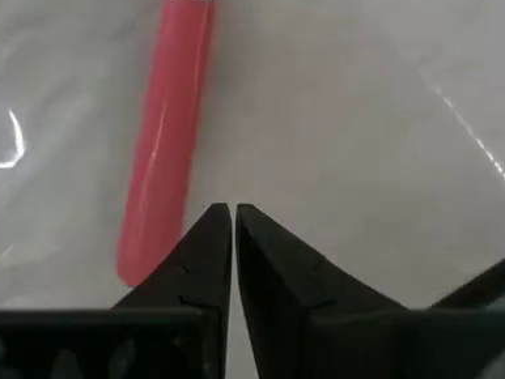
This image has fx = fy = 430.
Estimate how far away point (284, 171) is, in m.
0.151
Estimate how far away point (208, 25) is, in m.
0.116
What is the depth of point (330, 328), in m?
0.050
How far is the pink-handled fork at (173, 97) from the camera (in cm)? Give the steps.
Actual size ≈ 1.6 cm
Opposite edges: (146, 92), (200, 102)
Size in the image = √((200 - 146)² + (102 - 92)²) = 55 px
Distance = focal length × actual size / size in the image = 430 × 1.6 / 55 = 12.5 cm
